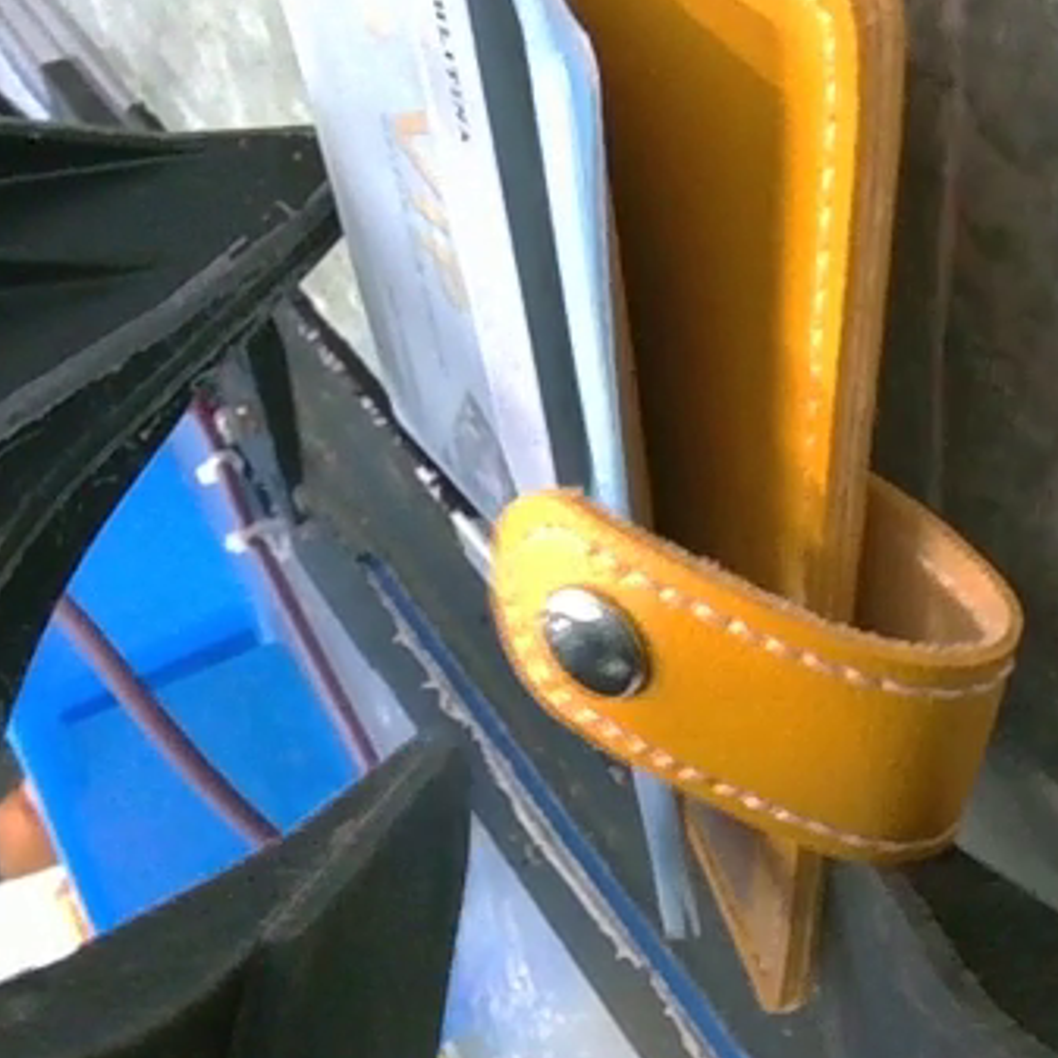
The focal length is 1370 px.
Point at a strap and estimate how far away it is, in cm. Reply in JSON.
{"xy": [811, 720], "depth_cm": 9.6}
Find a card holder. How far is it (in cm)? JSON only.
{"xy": [764, 280], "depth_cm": 10.0}
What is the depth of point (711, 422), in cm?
11.3
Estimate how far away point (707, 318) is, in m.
0.109
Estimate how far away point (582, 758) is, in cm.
26.3
